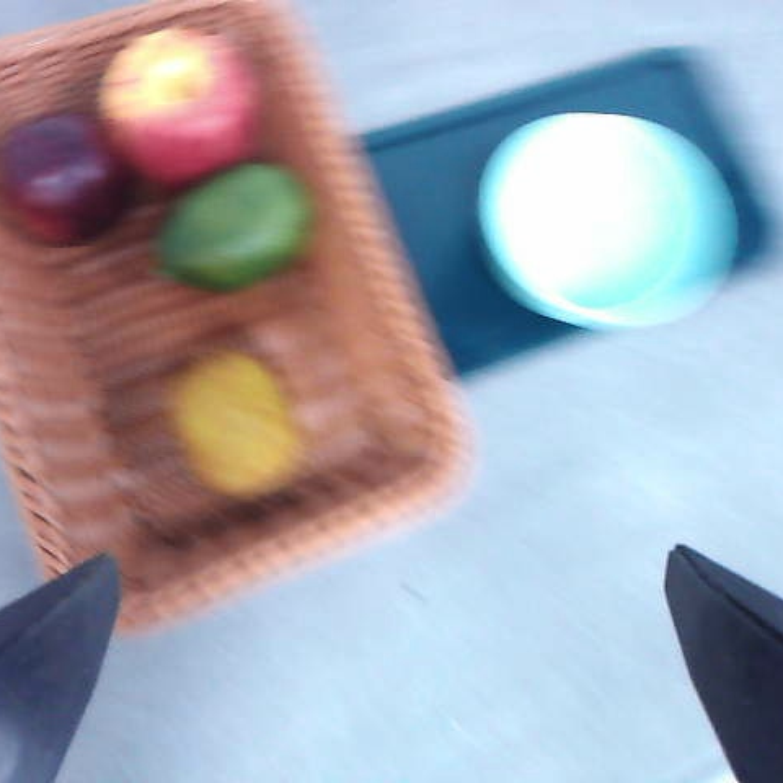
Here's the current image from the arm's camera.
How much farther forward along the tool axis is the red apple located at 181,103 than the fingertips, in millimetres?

278mm

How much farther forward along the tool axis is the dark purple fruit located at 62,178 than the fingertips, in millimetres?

263mm

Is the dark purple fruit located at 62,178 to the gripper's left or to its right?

Left

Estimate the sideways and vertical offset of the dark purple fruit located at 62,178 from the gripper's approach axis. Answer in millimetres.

Left 160mm, up 42mm

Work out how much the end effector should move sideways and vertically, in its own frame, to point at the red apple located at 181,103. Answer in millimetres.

Left 104mm, up 76mm

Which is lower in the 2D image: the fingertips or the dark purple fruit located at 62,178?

The fingertips

